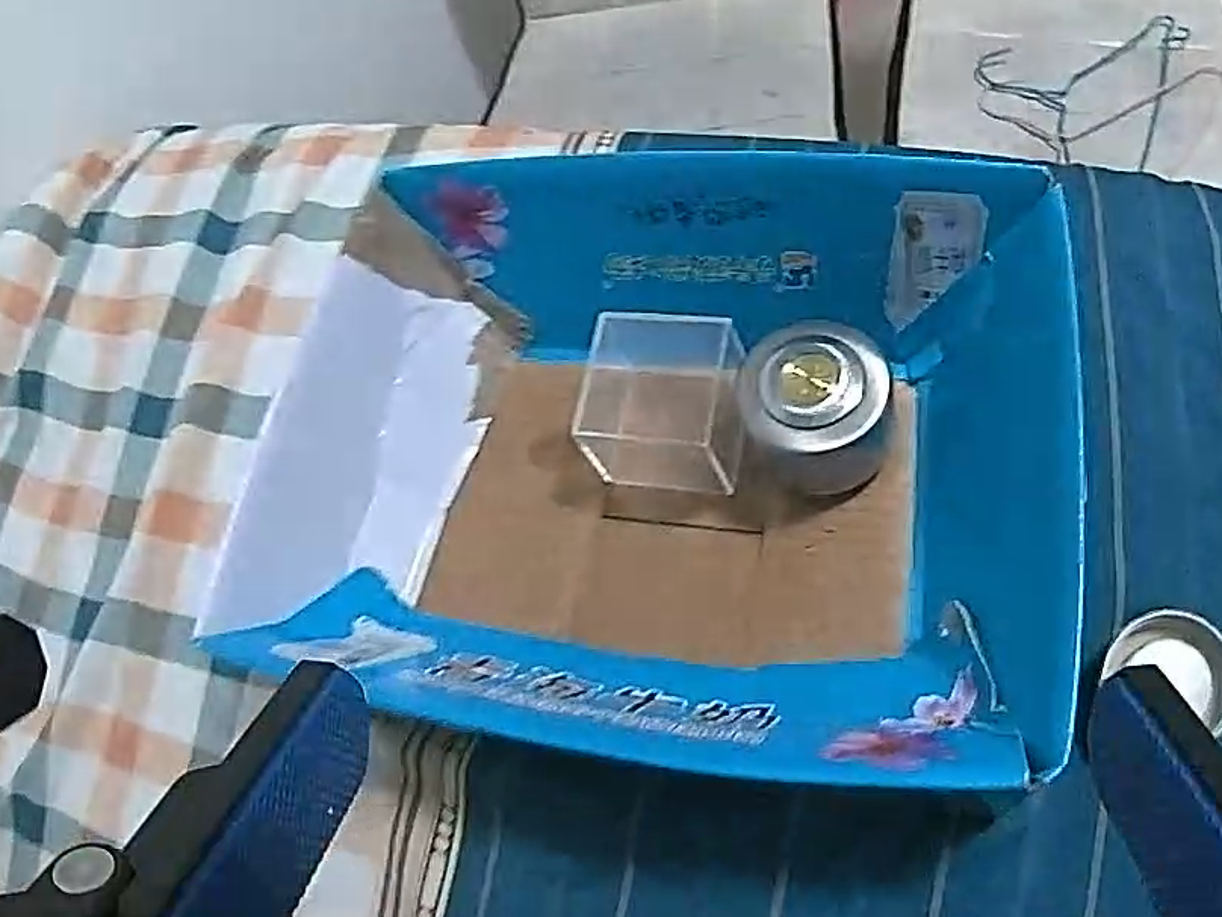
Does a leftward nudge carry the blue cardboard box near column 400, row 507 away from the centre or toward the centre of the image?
away from the centre
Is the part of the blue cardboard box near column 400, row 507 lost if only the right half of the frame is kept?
yes
